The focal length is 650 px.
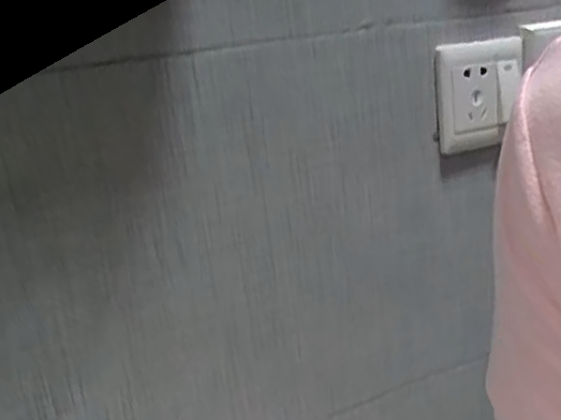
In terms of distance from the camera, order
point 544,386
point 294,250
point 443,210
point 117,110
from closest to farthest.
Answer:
point 544,386 < point 117,110 < point 294,250 < point 443,210

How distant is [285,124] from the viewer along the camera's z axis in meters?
0.464

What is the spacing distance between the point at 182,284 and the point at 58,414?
116 mm

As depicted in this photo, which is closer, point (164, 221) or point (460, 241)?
point (164, 221)

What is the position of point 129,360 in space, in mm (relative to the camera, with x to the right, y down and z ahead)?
(-104, 103, 449)

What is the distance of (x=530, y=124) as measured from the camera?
23.8 cm

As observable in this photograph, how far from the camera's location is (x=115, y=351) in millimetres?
445

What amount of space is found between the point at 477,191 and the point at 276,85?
20.5 cm

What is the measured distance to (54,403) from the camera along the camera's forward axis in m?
0.431

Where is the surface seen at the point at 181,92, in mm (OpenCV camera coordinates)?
(-64, -77, 426)

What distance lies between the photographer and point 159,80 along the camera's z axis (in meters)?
0.420

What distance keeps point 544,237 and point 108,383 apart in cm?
32.1

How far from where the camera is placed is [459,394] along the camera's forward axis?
59.2 centimetres

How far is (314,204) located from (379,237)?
6.7 centimetres

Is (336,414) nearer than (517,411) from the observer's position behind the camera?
No

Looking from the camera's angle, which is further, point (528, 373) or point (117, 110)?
point (117, 110)

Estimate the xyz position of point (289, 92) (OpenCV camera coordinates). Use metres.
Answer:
(0.006, -0.084, 0.463)

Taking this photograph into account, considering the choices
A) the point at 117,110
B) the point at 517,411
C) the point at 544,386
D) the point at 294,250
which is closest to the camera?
the point at 544,386

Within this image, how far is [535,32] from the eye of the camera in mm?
531

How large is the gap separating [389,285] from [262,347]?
0.119 metres

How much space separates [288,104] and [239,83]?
0.131 ft

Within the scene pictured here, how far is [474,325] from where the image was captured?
1.883 ft

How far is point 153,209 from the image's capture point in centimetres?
43.5
